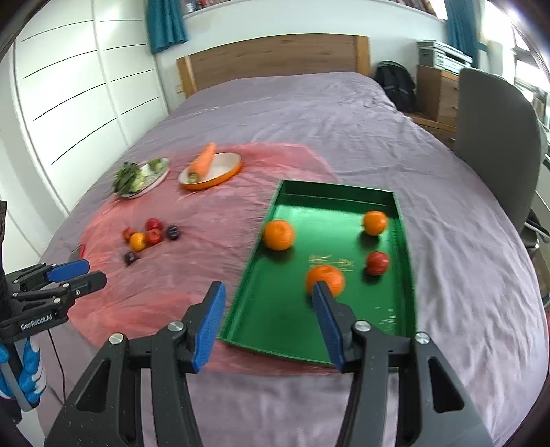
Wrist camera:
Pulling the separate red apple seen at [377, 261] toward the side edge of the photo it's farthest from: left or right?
Left
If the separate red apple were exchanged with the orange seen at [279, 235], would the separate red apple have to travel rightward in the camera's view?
No
